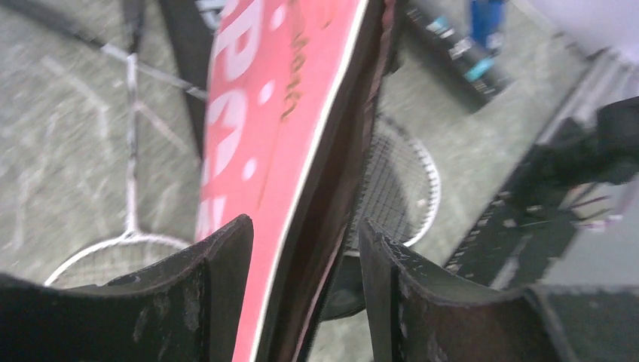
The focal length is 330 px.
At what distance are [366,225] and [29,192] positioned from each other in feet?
1.315

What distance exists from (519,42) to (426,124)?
0.841 ft

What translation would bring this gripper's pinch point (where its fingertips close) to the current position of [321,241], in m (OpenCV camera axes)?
(0.008, 0.017, 0.041)

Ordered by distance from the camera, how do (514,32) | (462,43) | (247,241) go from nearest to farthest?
(247,241), (462,43), (514,32)

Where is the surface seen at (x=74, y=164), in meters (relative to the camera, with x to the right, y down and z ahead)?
(-0.278, -0.022, 0.367)

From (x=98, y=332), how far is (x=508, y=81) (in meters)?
0.514

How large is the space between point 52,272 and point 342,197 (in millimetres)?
339

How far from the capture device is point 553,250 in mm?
459

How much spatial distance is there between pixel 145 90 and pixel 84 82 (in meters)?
0.071

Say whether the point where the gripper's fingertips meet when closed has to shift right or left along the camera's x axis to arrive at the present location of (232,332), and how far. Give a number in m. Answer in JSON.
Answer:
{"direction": "left", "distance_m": 0.025}

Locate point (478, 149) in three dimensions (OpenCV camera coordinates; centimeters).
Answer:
(23.7, -4.9, 47.9)

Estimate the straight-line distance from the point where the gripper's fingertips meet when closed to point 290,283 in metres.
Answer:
0.060

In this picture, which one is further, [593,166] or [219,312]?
[593,166]

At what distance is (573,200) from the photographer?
1.585 ft

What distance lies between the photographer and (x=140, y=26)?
400mm

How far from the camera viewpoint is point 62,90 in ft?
1.262

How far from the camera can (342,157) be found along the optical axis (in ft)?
0.614

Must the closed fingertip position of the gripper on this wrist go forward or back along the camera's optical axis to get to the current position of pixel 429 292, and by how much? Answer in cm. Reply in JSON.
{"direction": "back", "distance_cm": 8.5}

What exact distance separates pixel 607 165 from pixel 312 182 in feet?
1.334

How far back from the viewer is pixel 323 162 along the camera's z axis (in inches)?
7.25

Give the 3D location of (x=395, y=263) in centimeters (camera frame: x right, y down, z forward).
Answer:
(2.1, 2.2, 8.9)

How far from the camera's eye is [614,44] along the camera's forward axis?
57.7cm

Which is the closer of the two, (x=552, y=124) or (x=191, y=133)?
(x=191, y=133)

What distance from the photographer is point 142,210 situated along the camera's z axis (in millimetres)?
369

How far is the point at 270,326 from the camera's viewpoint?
191 millimetres

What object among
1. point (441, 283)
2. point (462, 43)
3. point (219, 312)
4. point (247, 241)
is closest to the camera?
point (441, 283)

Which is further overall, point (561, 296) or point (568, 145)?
point (568, 145)
